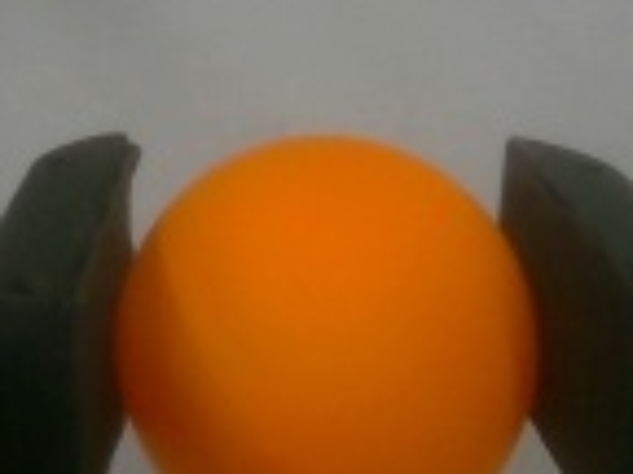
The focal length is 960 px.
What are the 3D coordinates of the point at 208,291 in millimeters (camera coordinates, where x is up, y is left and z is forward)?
(-4, 8, 70)

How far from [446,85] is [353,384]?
0.113m

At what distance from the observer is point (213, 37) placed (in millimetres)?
175

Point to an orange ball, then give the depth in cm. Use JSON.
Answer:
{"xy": [323, 340], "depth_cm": 6.6}

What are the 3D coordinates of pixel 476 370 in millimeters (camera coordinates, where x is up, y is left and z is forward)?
(-9, -11, 71)

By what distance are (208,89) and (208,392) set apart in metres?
0.108

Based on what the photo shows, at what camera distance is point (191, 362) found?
70 millimetres

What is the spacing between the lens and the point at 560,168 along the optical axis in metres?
0.090

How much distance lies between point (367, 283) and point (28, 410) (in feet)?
0.086

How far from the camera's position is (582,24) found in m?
0.179

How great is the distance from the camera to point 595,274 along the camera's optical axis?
0.078m

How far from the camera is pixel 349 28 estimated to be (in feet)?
0.582

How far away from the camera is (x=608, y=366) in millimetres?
76

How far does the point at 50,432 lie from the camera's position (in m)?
0.070
